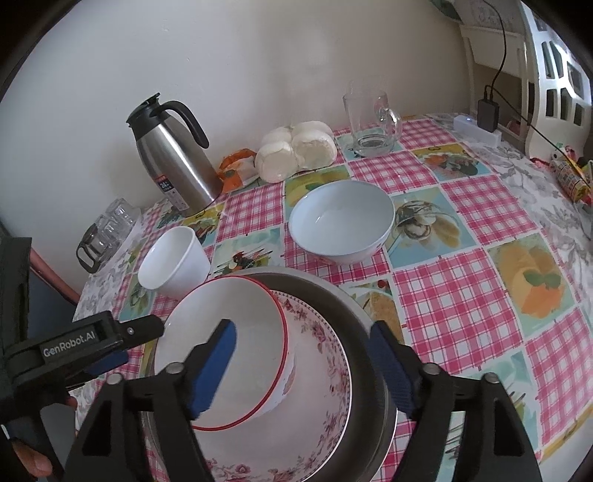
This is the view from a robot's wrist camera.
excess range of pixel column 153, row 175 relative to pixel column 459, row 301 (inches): 7.4
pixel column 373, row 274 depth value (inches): 9.4
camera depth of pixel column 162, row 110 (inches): 11.8
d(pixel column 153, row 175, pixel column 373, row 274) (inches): 17.6
